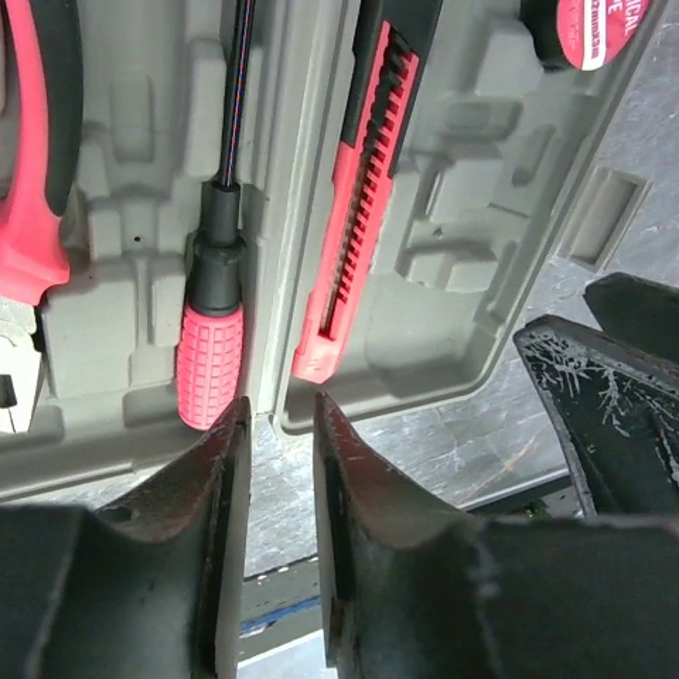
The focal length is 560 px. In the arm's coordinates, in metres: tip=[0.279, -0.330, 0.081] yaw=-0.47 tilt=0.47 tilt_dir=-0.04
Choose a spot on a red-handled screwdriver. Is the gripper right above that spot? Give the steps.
Red-handled screwdriver: at (212, 361)
Going straight down, the gripper lands at: (222, 320)
Error right in the picture ≈ -0.004 m
Error up in the picture ≈ -0.017 m
Picture right, in the arm's axes = (cos(yaw), sin(yaw)) = (cos(-0.47), sin(-0.47)) = (0.892, -0.453)
Picture up, in the arm's axes = (-sin(yaw), cos(yaw)) = (0.453, 0.892)
Move = error right × picture right + error up × picture up = -0.004 × (0.892, -0.453) + (-0.017) × (0.453, 0.892) = (-0.011, -0.013) m
New position = tip + move = (0.279, -0.330) + (-0.011, -0.013) = (0.268, -0.343) m
Length of the move = √((-0.011)² + (-0.013)²) = 0.017 m
Lined up (within 0.02 m)? 0.017 < 0.02, so yes
